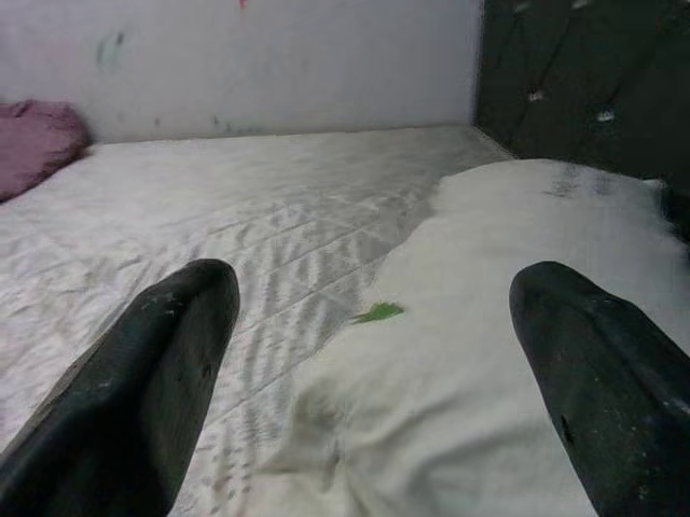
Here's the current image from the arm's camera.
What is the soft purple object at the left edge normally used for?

It is normally used for resting your head or leaning on.

Let me know the depth of the small green scrap at (x=377, y=312). Round it.

0.38 meters

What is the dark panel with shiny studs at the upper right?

It looks like a padded headboard of a bed.

What's the distance from my viewpoint to point (x=578, y=260)? Round it.

0.38 meters

How far from the camera would you say point (x=602, y=262) is? Round it.

0.38 meters

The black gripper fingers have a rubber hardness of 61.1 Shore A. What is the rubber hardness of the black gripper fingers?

61.1 Shore A

Give an estimate of the distance between the small green scrap at (x=377, y=312) and point (x=561, y=305). Round it.

0.31 meters

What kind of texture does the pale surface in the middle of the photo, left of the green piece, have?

It has a quilted, puckered texture with stitched lines.

